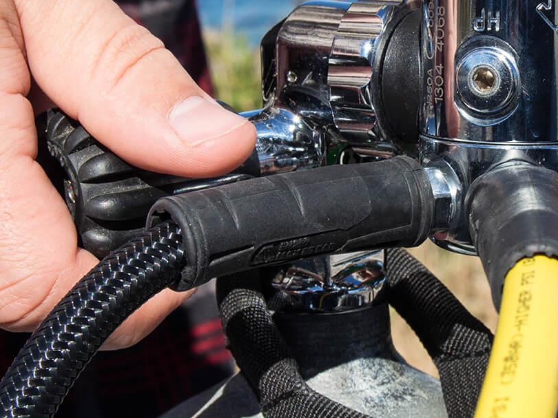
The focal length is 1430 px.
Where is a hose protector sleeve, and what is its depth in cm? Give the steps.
Position in the image: (298, 217)
Edge pixels: (149, 223), (430, 195)
Span in the image = sqrt((430 - 149)**2 + (223 - 195)**2) = 282 px
Physical span ~ 5.7 cm
Distance = focal length * physical span / span in the image = 1430 * 5.7 / 282 = 28.9 cm
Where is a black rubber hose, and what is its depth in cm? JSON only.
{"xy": [122, 289], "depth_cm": 28.1}
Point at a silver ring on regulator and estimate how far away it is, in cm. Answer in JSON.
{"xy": [360, 69], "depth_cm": 32.2}
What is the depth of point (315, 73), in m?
0.330
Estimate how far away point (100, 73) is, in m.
0.326
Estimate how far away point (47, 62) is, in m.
0.332
